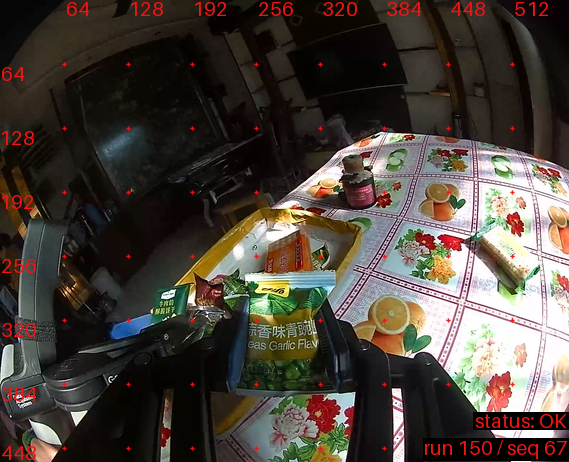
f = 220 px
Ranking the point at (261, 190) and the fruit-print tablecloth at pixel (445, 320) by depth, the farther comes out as the point at (261, 190).
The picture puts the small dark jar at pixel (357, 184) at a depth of 0.34 m.
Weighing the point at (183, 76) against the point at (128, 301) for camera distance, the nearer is the point at (128, 301).
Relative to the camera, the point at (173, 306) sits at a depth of 0.19 m.
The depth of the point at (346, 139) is 2.03 m.
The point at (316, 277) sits 0.12 m from the camera.
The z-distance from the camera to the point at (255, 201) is 1.53 m.
